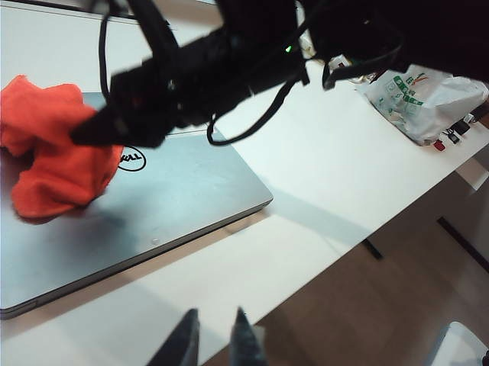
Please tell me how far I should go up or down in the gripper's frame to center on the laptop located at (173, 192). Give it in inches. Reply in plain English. The up/down move of the end effector in its own frame that lines it up with the laptop located at (173, 192) is 4.7 in down.
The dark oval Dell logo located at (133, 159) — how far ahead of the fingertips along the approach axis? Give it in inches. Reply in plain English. The approach depth from the fingertips to the dark oval Dell logo located at (133, 159) is about 11.6 in.
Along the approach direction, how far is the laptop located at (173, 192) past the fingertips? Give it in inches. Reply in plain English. Only counting the approach direction, the laptop located at (173, 192) is forward of the fingertip plane by 10.8 in.
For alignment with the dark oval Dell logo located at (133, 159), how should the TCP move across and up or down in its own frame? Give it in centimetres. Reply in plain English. Aligning the claw with the dark oval Dell logo located at (133, 159) in the gripper's own frame takes 12.8 cm to the left and 8.9 cm down.
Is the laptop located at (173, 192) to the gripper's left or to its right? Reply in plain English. To center on the laptop located at (173, 192), the arm must translate left.
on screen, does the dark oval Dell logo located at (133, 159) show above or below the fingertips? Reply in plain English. The dark oval Dell logo located at (133, 159) appears above the fingertips in the frame.
